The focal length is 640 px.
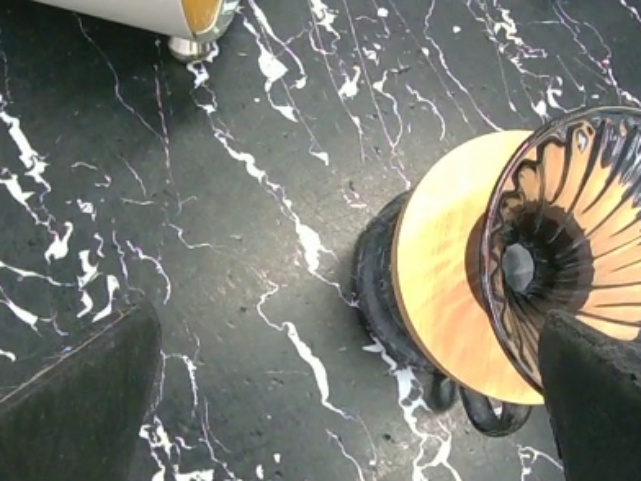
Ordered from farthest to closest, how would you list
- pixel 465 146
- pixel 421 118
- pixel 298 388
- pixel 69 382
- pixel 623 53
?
pixel 623 53
pixel 421 118
pixel 298 388
pixel 465 146
pixel 69 382

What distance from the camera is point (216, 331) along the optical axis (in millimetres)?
358

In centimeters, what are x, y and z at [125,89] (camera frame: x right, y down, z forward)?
(-11.1, -8.6, 37.2)

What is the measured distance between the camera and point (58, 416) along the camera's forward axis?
10.2 centimetres

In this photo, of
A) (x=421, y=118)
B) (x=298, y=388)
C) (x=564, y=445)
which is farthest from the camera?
(x=421, y=118)

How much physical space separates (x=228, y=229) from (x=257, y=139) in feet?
0.184

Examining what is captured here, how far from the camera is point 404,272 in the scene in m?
0.267

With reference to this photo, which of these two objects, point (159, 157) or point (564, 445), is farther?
point (159, 157)

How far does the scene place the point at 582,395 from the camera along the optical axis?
4.59 inches

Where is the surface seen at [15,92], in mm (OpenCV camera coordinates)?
(-169, -82, 364)

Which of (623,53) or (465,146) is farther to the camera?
(623,53)

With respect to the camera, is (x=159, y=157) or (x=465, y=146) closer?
(x=465, y=146)

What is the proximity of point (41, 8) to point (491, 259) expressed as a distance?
12.00 inches

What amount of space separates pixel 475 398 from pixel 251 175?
0.578 ft

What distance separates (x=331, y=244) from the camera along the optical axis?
1.226ft

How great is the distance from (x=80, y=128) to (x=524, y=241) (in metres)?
0.248

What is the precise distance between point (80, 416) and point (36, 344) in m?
0.260

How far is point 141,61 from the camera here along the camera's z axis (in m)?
0.376

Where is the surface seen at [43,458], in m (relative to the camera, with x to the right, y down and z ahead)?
(-0.042, 0.033, 0.098)

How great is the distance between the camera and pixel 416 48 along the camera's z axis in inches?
15.76

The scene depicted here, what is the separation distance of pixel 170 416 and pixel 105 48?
0.211m

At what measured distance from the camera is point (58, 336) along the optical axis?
13.66 inches

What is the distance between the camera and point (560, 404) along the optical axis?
5.11 inches
